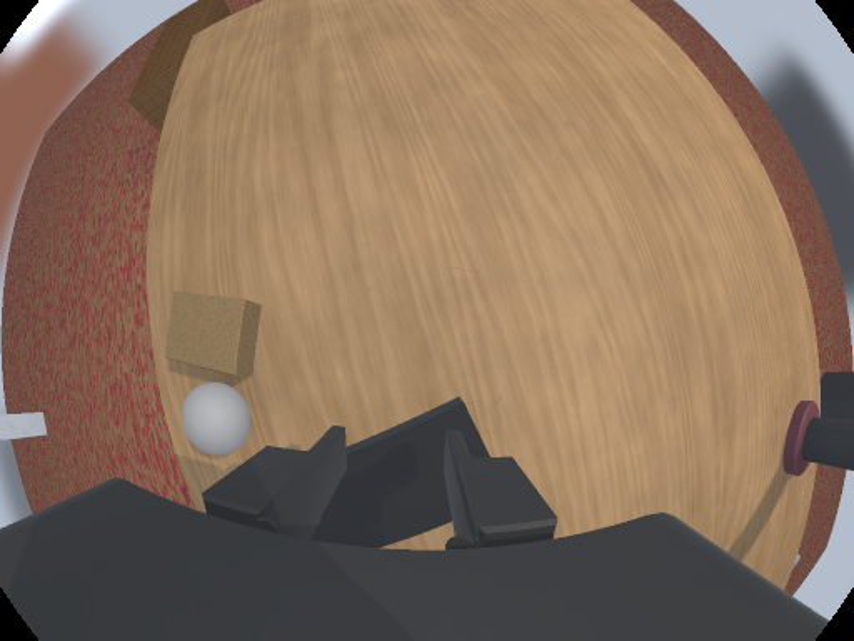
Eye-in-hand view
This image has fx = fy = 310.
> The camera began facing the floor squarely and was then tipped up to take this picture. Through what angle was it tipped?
Around 7 deg
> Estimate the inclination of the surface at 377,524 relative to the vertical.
Around 90 deg
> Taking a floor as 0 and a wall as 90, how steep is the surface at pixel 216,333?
Around 0 deg
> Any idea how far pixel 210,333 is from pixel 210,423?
Around 5.4 centimetres
